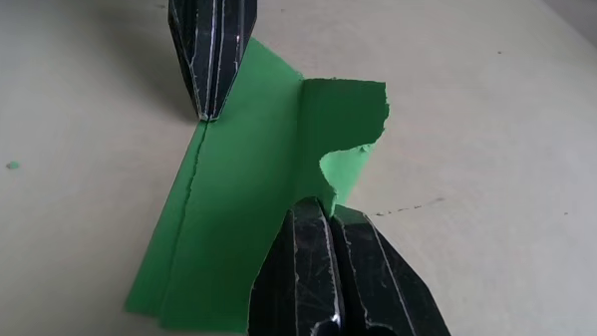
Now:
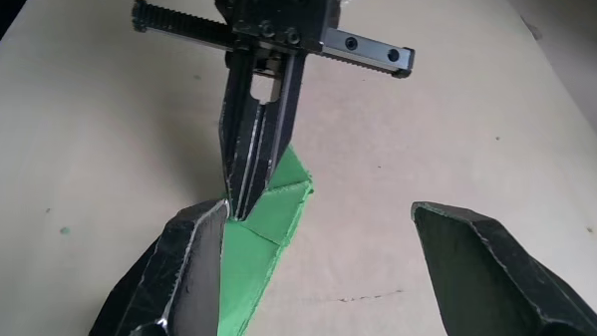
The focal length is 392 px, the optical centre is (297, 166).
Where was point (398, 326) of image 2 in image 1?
[448, 234]
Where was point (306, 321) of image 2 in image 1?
hidden
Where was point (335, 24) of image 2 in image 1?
out of view
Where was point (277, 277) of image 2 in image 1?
hidden
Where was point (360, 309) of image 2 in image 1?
[401, 221]
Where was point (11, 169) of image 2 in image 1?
out of view
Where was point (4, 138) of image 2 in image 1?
out of view
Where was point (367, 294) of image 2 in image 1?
[405, 206]
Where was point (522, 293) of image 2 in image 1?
on the gripper
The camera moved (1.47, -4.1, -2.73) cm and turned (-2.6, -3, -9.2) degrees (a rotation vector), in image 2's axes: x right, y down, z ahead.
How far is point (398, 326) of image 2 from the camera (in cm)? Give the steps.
Same point in image 1: (448, 234)
Lens distortion: small
Without the rotation = (448, 234) rotated by (2.6, 3, 9.2) degrees = (459, 242)
Parallax in y = 242 − 326 = -84 px
Pixels from centre = 242 − 166 = 76 px
Depth = (focal length × move down − pixels from centre × move ahead) ÷ parallax = (392 × (-4.1) − 76 × (-2.73)) ÷ (-84) = (-1607.2 − (-207.48)) ÷ (-84) = -1399.72 ÷ (-84) = 16.7 cm
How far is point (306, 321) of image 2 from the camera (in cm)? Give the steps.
Same point in image 1: hidden, so can't triangulate
Depth ≈ 15.6 cm
